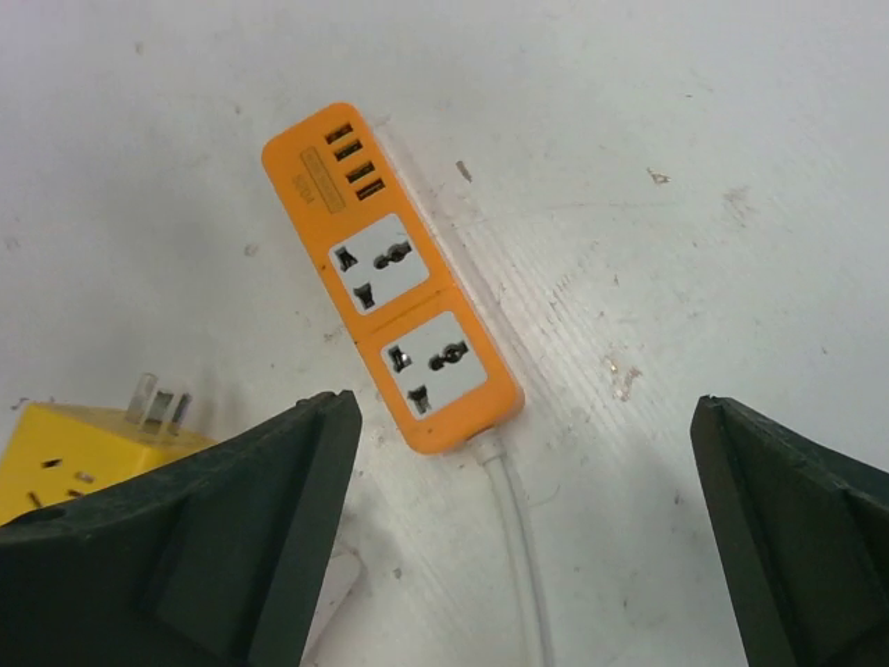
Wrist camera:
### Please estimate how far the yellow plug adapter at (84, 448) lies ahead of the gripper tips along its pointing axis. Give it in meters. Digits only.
0.025

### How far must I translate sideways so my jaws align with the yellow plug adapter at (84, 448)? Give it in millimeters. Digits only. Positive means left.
160

